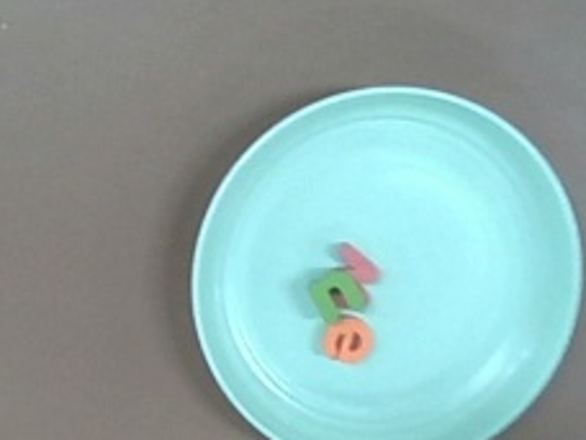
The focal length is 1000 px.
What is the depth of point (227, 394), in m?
0.54
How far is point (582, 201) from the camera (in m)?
0.52
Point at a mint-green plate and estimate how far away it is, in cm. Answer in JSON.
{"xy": [407, 173], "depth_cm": 51.0}
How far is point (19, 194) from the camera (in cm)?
51.2
